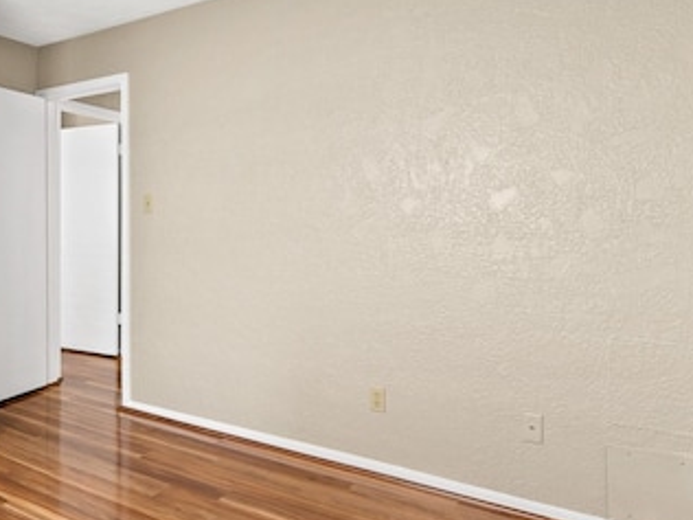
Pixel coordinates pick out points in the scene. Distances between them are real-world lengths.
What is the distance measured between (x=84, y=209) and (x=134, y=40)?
2.10 meters

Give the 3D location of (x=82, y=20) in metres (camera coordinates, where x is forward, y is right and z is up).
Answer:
(3.34, -1.76, 1.60)

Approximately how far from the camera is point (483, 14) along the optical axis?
2660 mm

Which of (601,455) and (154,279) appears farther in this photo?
(154,279)

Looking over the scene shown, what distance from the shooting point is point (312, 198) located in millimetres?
3044

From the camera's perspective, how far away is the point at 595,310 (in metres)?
2.58

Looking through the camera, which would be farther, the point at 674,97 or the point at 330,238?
the point at 330,238

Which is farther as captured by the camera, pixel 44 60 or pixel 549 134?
pixel 44 60

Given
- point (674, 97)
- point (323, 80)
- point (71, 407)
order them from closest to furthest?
1. point (674, 97)
2. point (323, 80)
3. point (71, 407)

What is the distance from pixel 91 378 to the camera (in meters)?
4.22

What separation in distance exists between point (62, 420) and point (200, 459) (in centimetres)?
107

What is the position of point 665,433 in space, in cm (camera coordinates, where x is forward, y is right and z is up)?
(251, 115, -65)

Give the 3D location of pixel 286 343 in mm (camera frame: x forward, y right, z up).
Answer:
(3149, -369, -458)

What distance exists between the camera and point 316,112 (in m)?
3.00

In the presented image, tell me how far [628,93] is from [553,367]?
1145 mm

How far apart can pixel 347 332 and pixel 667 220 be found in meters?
1.42

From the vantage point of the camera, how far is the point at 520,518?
2.66 meters

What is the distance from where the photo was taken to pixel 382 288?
2.92 m

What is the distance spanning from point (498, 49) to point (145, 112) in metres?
2.10

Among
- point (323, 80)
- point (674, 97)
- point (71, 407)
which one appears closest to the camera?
point (674, 97)

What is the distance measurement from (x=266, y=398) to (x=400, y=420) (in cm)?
76

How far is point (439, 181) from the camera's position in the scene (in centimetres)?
278

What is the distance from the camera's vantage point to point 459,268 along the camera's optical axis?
2.77m
